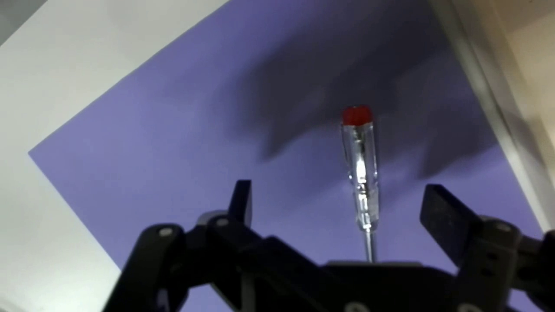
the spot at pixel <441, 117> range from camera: 0.176 m.
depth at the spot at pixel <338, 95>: 0.180 m.
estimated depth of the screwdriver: 0.183 m.
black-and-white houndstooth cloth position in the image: Not in the image.
